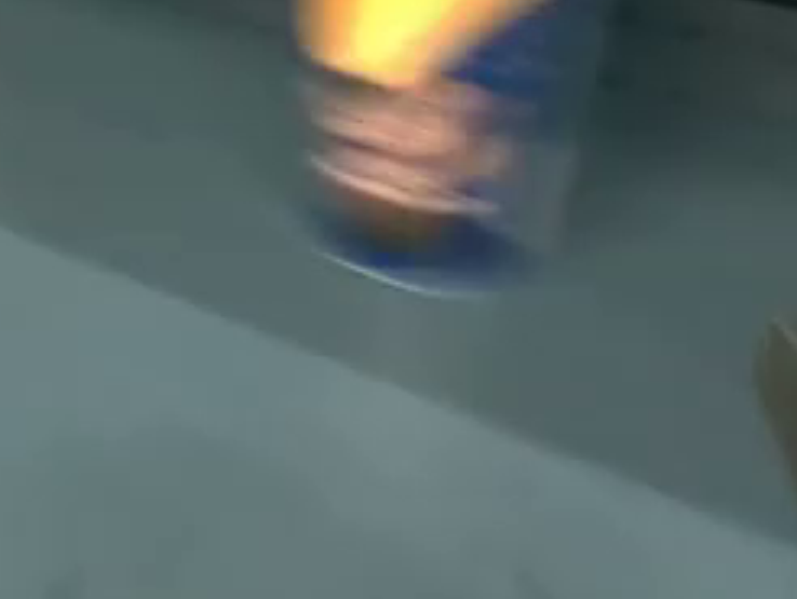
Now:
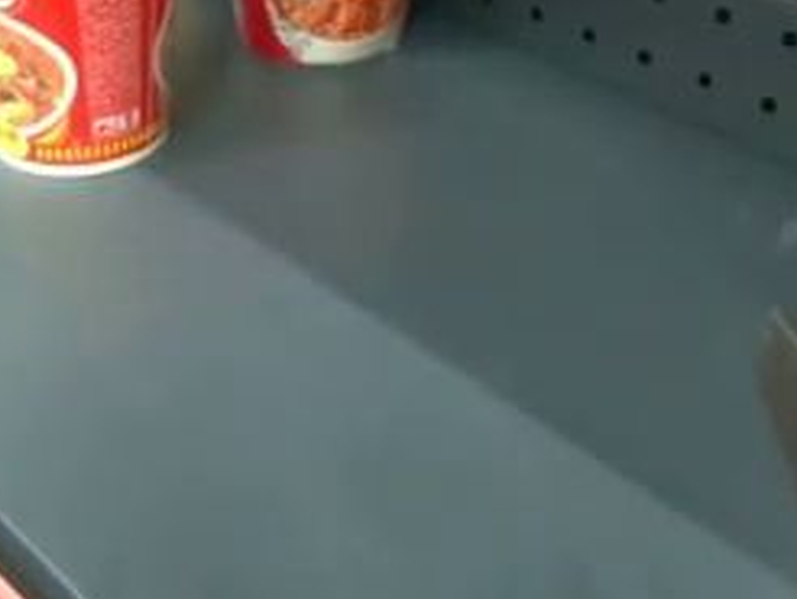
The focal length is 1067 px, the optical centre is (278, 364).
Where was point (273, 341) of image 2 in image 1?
out of view
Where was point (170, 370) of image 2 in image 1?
out of view
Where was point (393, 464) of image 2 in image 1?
out of view
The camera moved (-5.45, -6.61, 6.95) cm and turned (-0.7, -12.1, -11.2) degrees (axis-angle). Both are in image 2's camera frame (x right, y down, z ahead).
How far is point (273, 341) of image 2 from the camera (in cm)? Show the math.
Match in image 1: out of view, so can't triangulate
Depth by eye ≈ 29.0 cm
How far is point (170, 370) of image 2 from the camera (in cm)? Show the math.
Match in image 1: out of view, so can't triangulate
Depth by eye ≈ 28.4 cm
